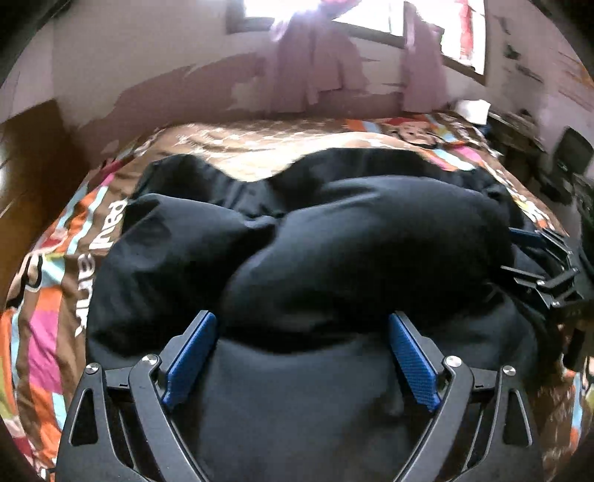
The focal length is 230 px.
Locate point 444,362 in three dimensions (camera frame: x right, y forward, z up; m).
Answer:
(0.054, 0.064, -0.041)

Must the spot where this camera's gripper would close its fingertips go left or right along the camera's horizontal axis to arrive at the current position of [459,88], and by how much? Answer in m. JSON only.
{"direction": "right", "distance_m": 1.034}

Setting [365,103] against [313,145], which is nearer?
[313,145]

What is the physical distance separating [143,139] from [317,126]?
0.63m

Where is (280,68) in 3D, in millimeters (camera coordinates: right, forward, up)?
(-74, 692, 723)

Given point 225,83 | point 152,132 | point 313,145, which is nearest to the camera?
point 313,145

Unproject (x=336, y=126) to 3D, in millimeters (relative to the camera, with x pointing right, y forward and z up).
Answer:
(138, 752, 461)

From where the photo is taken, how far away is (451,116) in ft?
2.86

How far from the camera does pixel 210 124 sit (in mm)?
678

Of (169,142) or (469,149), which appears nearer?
(169,142)

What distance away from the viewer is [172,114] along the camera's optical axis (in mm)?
741

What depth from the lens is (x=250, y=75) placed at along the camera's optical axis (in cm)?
73.8

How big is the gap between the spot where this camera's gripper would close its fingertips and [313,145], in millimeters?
440

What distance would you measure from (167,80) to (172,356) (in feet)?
3.48

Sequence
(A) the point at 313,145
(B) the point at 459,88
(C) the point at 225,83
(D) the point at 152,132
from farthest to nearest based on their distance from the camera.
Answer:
(B) the point at 459,88
(C) the point at 225,83
(D) the point at 152,132
(A) the point at 313,145

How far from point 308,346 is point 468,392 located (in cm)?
7.7

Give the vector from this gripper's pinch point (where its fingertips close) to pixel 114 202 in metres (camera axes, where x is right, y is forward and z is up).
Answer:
(-0.451, 0.282, 0.150)

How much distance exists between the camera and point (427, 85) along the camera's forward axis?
834 mm

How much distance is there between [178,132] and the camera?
22.20 inches

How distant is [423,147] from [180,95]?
1.03 metres

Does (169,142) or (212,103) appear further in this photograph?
(212,103)

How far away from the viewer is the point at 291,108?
0.81 m

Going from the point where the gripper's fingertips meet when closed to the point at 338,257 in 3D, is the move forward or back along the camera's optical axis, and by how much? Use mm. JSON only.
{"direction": "back", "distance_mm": 24}

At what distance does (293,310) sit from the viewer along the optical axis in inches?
4.14

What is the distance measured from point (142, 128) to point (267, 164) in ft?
2.62

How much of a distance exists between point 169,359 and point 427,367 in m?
0.10

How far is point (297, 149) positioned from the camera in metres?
0.47
